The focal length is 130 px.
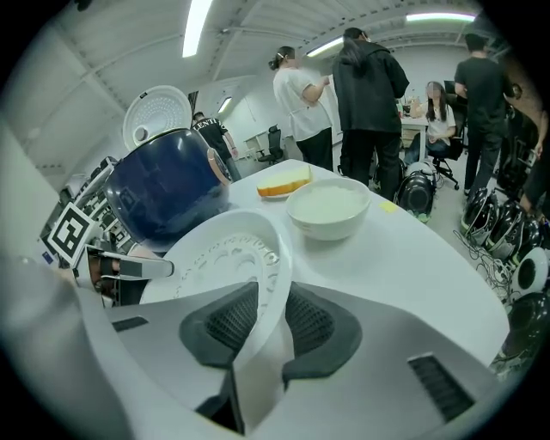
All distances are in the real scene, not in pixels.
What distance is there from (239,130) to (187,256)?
517.5 cm

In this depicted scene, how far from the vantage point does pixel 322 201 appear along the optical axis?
0.16 meters

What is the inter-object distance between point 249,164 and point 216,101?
262.5 cm

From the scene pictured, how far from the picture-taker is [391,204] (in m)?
0.14

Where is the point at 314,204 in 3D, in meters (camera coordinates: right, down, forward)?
(0.053, -0.017, 0.159)

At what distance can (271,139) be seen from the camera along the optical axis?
9.573 feet

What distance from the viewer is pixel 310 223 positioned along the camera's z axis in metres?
0.12

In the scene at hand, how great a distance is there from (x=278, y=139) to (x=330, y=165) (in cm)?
225.4

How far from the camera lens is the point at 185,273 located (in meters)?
0.16

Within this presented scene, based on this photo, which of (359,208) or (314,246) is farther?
(314,246)

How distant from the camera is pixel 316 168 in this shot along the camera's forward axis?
13.96 inches

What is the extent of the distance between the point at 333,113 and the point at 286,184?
422.0 cm

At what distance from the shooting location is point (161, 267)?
13.5 centimetres

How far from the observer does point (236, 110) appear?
3585 mm

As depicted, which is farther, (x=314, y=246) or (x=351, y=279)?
(x=314, y=246)

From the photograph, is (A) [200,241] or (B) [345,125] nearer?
(A) [200,241]

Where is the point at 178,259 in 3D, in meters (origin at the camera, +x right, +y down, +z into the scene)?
(-0.142, 0.064, 0.166)

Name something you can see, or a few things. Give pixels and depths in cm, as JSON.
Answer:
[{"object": "tray", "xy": [224, 253], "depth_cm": 17.4}]
